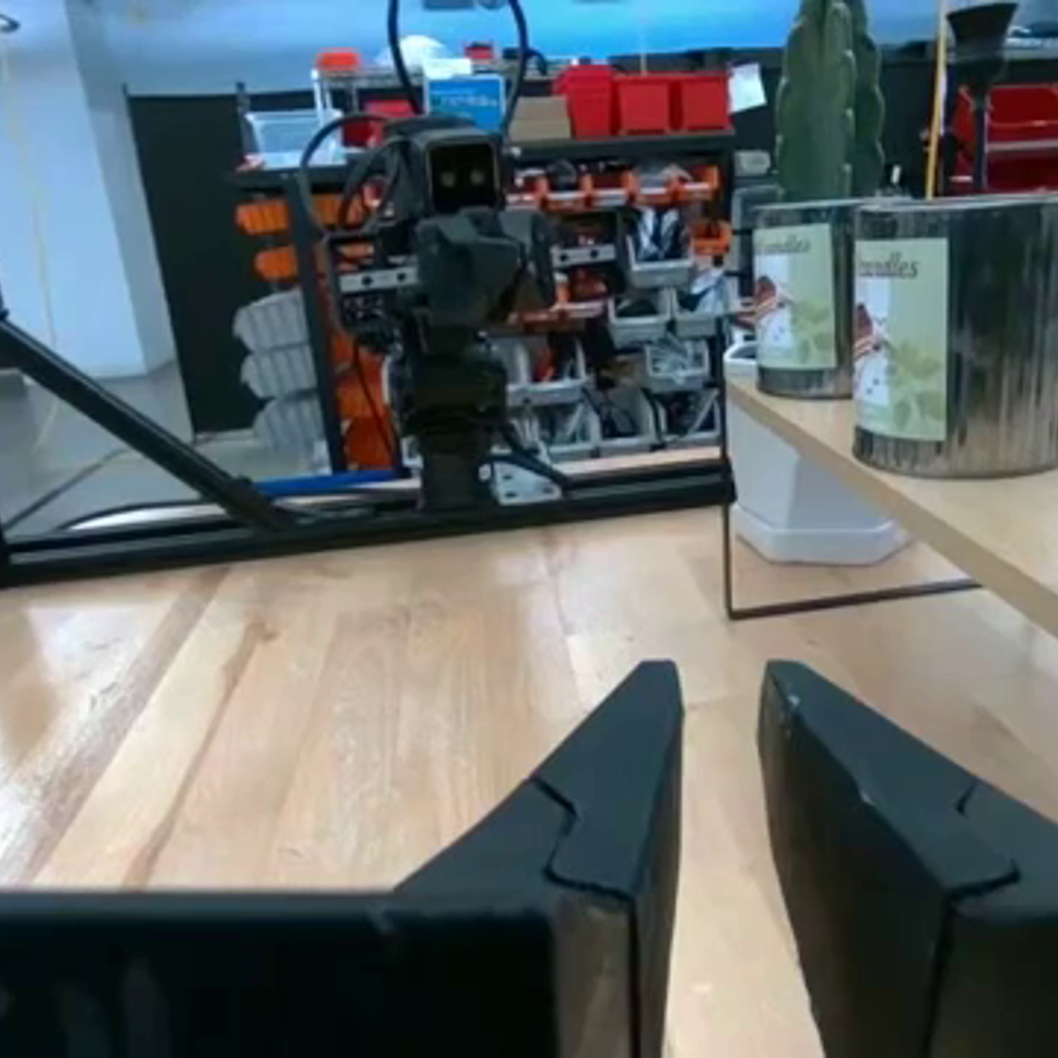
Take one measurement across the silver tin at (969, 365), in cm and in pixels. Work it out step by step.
Actual size ≈ 9.0 cm
Endpoints: (967, 478), (974, 199)
Apparent size = √((974 - 967)² + (478 - 199)²) = 279 px
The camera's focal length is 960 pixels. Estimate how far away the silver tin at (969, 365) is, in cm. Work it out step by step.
Distance = focal length × actual size / apparent size = 960 × 9.0 / 279 = 31.0 cm
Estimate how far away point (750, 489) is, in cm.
66.3
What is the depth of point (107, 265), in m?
4.42
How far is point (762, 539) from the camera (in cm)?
65.7
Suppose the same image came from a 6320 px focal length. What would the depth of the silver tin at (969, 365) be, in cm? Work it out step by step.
Distance = focal length × actual size / apparent size = 6320 × 9.0 / 279 = 203.9 cm
